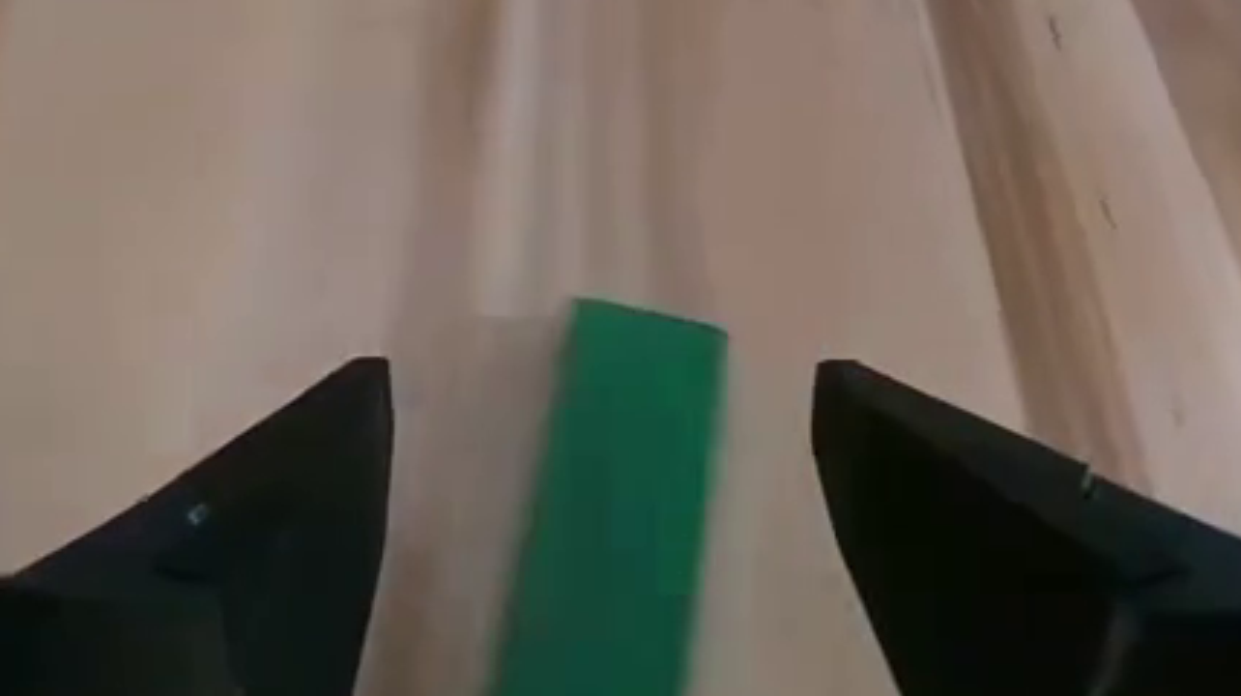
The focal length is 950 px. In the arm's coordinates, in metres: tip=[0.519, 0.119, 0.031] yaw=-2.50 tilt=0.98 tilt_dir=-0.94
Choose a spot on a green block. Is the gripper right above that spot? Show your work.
Green block: at (607, 581)
Where the gripper would land: (617, 464)
Gap right in the image ~ -0.002 m
Gap up in the image ~ -0.016 m
Image right, in the arm's axes = (cos(yaw), sin(yaw)) = (cos(-2.50), sin(-2.50)) = (-0.801, -0.598)
Image up, in the arm's axes = (-sin(yaw), cos(yaw)) = (0.598, -0.801)
Move = gap right * image right + gap up * image up = -0.002 * (-0.801, -0.598) + (-0.016) * (0.598, -0.801) = (-0.008, 0.014) m
New position = tip + move = (0.519, 0.119) + (-0.008, 0.014) = (0.511, 0.133) m
Distance to move = sqrt((-0.008)**2 + 0.014**2) = 0.016 m
Lined up (within 0.02 m)? 0.016 < 0.02, so yes
